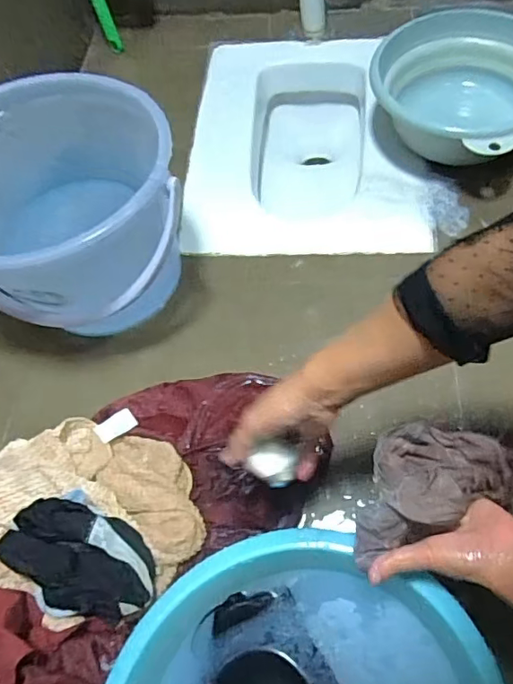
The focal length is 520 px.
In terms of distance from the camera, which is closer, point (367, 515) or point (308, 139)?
point (367, 515)

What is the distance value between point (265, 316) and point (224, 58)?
0.592 meters

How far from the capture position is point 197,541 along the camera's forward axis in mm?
587

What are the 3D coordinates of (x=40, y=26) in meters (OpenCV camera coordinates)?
(-0.374, -0.564, 1.041)

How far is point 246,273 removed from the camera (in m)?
0.795

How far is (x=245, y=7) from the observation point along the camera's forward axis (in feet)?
3.835

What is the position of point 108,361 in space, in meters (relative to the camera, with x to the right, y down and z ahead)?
(-0.201, 0.032, 0.773)

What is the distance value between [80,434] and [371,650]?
0.419 metres

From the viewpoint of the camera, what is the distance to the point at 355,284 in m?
0.759

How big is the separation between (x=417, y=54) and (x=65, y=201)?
24.48 inches

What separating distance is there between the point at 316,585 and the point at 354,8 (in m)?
1.092

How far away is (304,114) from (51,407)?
77.9 centimetres

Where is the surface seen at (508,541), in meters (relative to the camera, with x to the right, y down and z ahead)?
(0.207, 0.164, 0.385)

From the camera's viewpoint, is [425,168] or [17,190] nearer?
[17,190]

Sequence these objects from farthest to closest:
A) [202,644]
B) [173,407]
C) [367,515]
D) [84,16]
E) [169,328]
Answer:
1. [84,16]
2. [169,328]
3. [173,407]
4. [202,644]
5. [367,515]

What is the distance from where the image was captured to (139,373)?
0.765 meters

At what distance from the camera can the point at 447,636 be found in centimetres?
41.9

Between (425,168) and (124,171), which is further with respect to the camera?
(425,168)

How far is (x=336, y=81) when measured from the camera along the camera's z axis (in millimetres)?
1071

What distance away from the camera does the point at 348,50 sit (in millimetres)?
1032

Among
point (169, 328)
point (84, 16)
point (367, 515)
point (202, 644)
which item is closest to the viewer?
point (367, 515)

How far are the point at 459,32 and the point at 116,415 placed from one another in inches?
32.56

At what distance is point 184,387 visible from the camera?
2.308 feet
